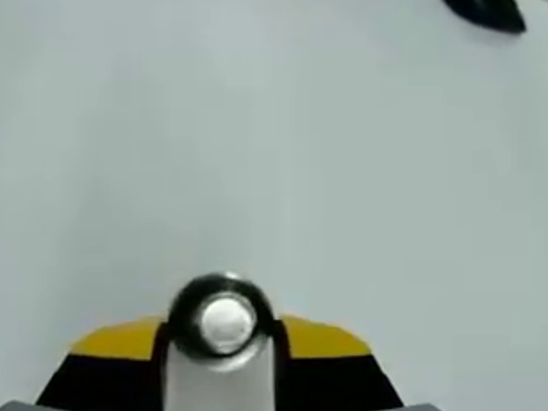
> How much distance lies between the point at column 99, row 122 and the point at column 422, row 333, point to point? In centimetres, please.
21.4 cm
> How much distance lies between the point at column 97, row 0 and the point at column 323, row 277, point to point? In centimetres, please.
24.3 cm
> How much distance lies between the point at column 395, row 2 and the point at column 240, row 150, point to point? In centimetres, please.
20.9 cm
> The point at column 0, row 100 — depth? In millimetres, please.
185 mm
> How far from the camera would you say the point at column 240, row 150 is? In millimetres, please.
205 mm
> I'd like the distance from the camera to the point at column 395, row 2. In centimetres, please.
28.6 cm
